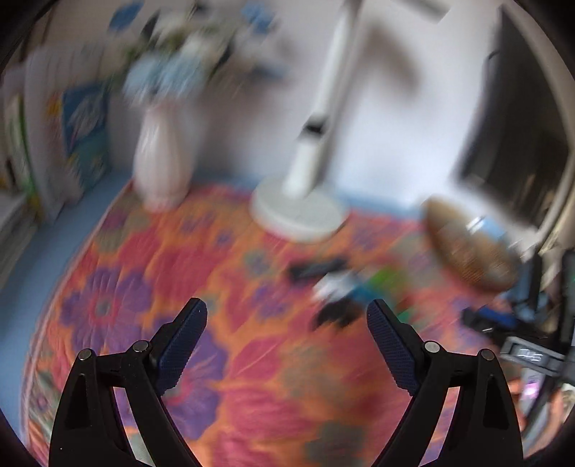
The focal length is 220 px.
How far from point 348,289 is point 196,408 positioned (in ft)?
0.61

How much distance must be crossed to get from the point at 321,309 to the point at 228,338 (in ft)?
0.33

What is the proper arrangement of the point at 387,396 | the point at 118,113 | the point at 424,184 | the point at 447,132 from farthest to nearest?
the point at 424,184, the point at 447,132, the point at 118,113, the point at 387,396

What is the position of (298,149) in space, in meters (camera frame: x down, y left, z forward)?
(-0.139, -0.020, 0.318)

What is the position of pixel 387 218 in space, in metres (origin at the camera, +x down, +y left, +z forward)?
(-0.043, -0.203, 0.402)

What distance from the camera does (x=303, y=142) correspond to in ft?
1.01

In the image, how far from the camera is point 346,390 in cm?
15.8

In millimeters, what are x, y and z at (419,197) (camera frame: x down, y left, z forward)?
(-114, -355, 499)

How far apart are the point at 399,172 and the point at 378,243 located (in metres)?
0.23

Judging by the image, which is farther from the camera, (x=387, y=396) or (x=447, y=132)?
(x=447, y=132)

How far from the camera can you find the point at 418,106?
0.34m

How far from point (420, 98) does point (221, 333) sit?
53.5 cm

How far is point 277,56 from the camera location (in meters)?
0.28

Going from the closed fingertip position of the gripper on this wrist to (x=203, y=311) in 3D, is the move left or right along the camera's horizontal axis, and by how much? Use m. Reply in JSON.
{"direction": "left", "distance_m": 0.041}

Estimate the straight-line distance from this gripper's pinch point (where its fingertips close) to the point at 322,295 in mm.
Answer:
94

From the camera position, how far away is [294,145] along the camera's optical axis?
1.298 feet

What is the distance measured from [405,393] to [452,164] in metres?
0.55

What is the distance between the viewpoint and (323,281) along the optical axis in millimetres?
223

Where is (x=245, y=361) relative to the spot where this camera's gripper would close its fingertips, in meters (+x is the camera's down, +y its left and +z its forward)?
(0.069, 0.033, 0.036)

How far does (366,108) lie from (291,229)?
0.29 metres

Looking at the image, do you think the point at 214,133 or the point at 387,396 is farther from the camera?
the point at 214,133

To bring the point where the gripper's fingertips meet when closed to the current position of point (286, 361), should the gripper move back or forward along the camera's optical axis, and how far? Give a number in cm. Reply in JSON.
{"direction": "forward", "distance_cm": 4.3}

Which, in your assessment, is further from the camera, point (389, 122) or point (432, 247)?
point (389, 122)

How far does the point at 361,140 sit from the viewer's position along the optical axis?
15.66 inches

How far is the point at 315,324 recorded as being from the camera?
0.685 feet

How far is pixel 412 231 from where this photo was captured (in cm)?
39.0

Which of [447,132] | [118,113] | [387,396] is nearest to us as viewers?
[387,396]
